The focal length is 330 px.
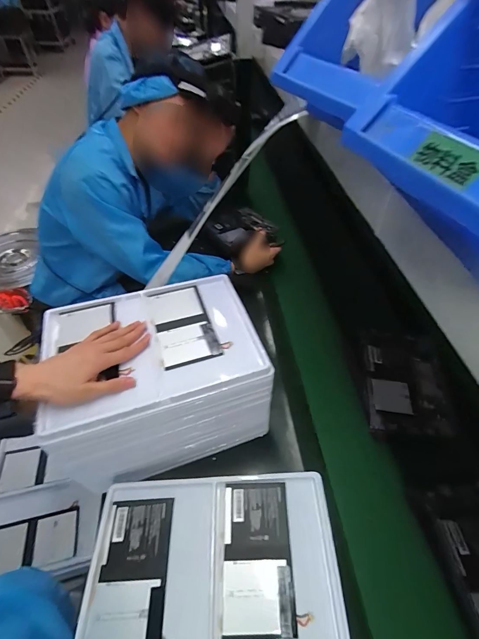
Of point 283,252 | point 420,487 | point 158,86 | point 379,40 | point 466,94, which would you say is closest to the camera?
point 466,94

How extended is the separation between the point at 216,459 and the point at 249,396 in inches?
7.01

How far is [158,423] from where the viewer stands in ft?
1.58

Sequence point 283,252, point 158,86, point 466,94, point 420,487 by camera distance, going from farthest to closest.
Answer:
point 283,252 → point 158,86 → point 420,487 → point 466,94

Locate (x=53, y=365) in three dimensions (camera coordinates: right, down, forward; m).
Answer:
(-0.255, 0.065, 0.462)

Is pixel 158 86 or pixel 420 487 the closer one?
pixel 420 487

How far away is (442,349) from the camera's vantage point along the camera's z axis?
2.312 feet

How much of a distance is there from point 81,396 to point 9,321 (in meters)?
1.12

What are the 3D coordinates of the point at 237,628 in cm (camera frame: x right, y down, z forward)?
(-0.2, 37.9, 39.2)

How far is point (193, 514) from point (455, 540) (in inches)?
15.76

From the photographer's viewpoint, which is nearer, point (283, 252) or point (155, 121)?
point (155, 121)

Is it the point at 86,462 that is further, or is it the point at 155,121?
the point at 155,121

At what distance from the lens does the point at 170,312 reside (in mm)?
587

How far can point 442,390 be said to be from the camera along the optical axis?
0.66m

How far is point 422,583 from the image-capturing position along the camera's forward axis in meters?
0.46

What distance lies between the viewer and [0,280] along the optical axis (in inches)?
51.84

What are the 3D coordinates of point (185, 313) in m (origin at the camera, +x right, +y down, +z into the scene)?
(-0.093, -0.008, 0.582)

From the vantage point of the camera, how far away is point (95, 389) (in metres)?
0.45

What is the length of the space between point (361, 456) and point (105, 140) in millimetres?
889

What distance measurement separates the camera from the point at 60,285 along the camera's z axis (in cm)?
96.0

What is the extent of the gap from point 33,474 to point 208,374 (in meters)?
0.55

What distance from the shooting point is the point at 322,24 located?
449 mm

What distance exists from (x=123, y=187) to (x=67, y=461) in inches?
23.27
